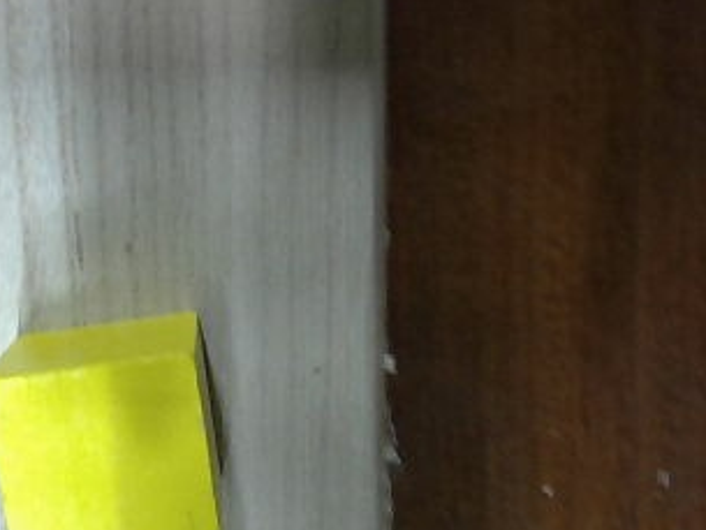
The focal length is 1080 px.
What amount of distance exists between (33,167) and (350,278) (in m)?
0.087

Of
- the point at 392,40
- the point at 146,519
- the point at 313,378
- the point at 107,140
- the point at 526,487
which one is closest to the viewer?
the point at 392,40

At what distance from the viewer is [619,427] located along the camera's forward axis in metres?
0.222

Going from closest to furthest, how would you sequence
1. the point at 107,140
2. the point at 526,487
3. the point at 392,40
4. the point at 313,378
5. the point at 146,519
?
the point at 392,40 → the point at 526,487 → the point at 146,519 → the point at 107,140 → the point at 313,378

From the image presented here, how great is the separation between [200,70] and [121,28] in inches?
0.85

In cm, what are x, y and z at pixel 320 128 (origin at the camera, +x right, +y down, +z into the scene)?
(-0.9, -3.5, 28.1)

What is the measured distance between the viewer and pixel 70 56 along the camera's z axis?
266mm

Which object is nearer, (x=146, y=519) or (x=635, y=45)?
(x=635, y=45)

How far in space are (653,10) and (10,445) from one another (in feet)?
0.521

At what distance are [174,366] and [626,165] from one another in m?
0.103

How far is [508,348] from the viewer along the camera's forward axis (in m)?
0.215

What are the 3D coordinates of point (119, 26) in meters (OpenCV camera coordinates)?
(-0.058, -0.059, 0.267)

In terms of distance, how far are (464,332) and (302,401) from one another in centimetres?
9.3

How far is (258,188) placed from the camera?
28.1 centimetres

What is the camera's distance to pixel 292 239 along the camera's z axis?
285mm

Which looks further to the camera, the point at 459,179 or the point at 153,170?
the point at 153,170

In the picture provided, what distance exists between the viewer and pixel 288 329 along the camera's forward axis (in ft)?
0.953

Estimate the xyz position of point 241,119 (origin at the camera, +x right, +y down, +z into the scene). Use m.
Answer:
(-0.028, -0.037, 0.277)

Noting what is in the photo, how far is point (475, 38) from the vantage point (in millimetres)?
202

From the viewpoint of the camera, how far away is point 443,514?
21.9cm

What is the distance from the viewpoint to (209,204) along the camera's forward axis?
28.0cm

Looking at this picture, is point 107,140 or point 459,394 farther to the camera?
point 107,140

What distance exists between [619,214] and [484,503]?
63 millimetres
